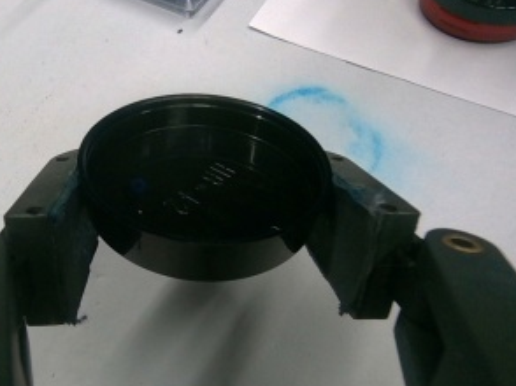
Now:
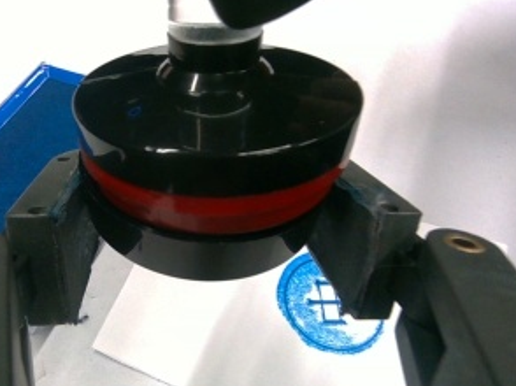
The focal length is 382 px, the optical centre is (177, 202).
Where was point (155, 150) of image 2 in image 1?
moved
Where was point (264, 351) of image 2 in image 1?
[405, 36]
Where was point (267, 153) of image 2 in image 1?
moved
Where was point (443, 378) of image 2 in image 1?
on the gripper
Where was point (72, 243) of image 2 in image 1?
on the gripper
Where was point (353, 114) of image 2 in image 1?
moved
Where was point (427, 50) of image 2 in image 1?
out of view
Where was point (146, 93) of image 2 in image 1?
moved
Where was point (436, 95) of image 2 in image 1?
out of view
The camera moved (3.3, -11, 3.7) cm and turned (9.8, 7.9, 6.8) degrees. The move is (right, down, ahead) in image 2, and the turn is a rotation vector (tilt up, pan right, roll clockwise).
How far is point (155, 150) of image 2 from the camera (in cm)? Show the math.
In image 1: it moved, so can't triangulate
Depth by eye: about 6.2 cm
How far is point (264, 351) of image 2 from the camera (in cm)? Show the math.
In image 1: (405, 36)
Lens distortion: small
With the camera's turn undone = (405, 36) rotated by (-9.8, -7.9, -6.8) degrees = (313, 97)
Disparity in y = 97 - 351 = -254 px
Pixels from centre = 97 - 202 = -105 px
Depth = (focal length * move down - pixels from centre * move ahead) / disparity = (382 * (-11) - (-105) * 3.7) / (-254) = (-4202 - (-388.5)) / (-254) = -3813.5 / (-254) = 15.0 cm
